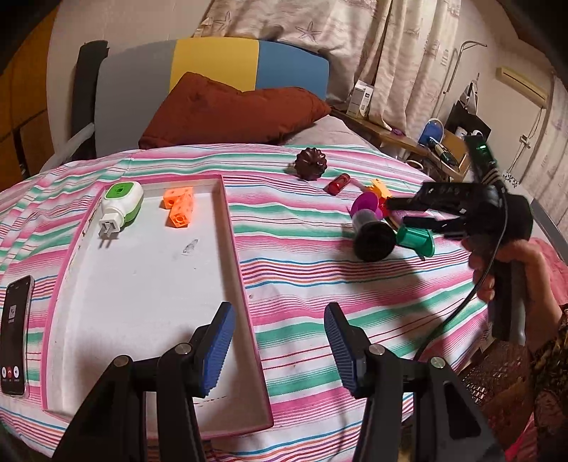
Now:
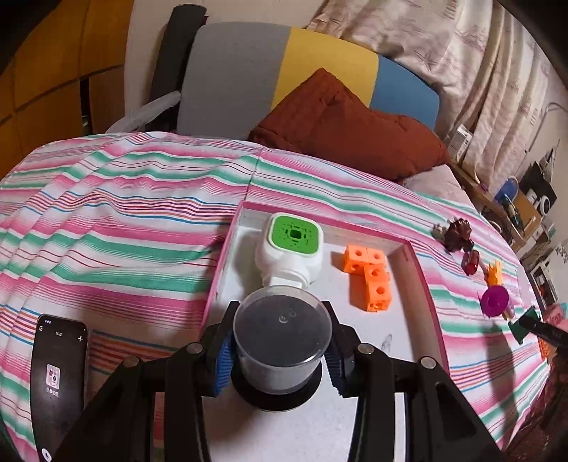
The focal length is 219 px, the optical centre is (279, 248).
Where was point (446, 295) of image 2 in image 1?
[279, 209]
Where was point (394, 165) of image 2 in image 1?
[260, 130]
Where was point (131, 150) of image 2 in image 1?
[54, 180]
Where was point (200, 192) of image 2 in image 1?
[91, 191]
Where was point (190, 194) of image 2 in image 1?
[86, 194]
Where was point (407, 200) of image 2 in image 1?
[256, 152]
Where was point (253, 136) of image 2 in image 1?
[140, 144]
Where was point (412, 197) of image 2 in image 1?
[271, 149]
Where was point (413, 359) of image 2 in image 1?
[219, 255]
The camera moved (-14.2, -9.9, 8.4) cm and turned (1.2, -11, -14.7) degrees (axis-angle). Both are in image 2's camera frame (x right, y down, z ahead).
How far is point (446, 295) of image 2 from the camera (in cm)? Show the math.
Match in image 1: (279, 209)
Lens distortion: too large to triangulate
Depth by eye ≈ 21.6 cm
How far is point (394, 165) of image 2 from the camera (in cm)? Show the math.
Match in image 1: (260, 130)
Lens distortion: too large to triangulate
Depth by eye ≈ 43.9 cm
